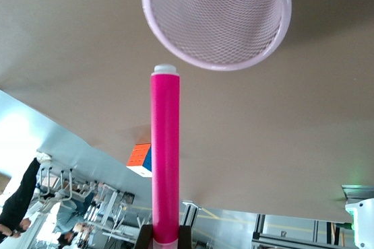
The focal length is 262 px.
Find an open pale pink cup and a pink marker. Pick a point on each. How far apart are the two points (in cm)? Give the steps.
Open pale pink cup: pixel (216, 18), depth ~ 21.8 cm
Pink marker: pixel (164, 153), depth ~ 13.7 cm
Offset in the image plane ~ 11.6 cm
Depth offset = 21.8 - 13.7 = 8.1 cm
Total distance = sqrt(offset in the image plane**2 + depth offset**2) = sqrt(11.6**2 + 8.1**2) = 14.1 cm
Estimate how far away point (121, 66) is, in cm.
38.7
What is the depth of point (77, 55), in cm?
39.5
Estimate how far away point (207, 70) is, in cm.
34.4
